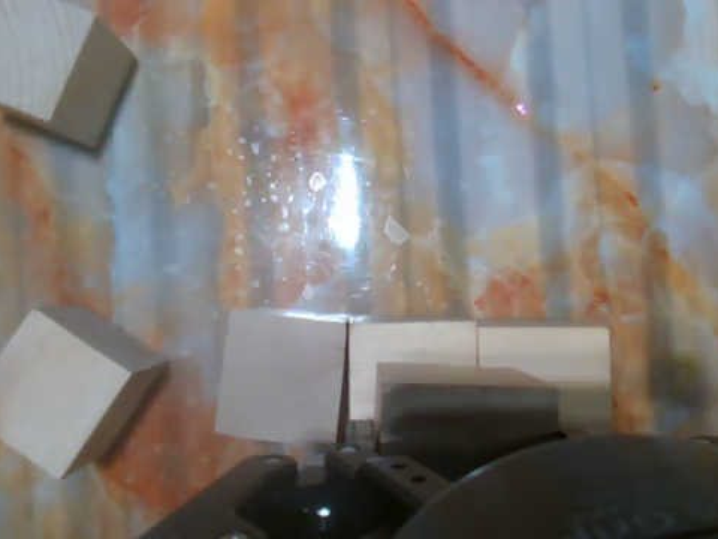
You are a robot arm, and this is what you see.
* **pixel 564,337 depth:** 26.5 centimeters.
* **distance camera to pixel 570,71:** 31.9 centimeters.
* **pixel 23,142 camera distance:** 31.8 centimeters.
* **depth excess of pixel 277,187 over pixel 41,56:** 4.7 centimeters.
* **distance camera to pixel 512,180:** 31.6 centimeters.
